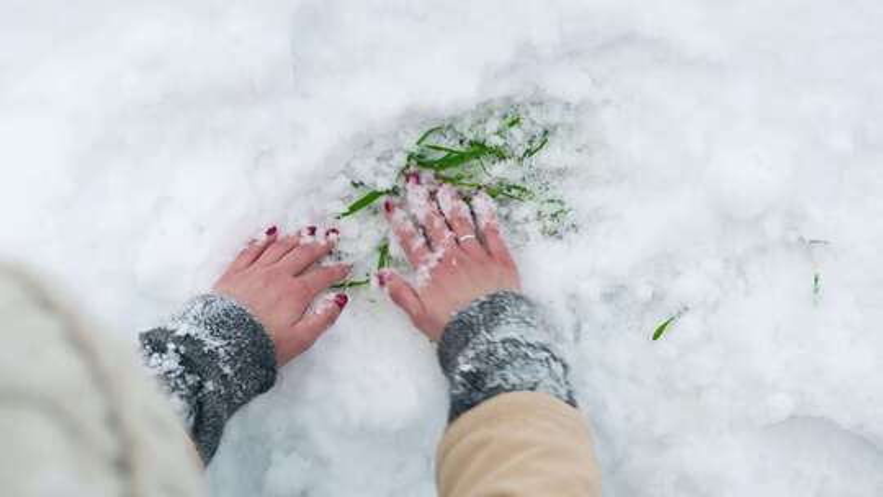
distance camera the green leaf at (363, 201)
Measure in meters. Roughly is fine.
1.3 meters.
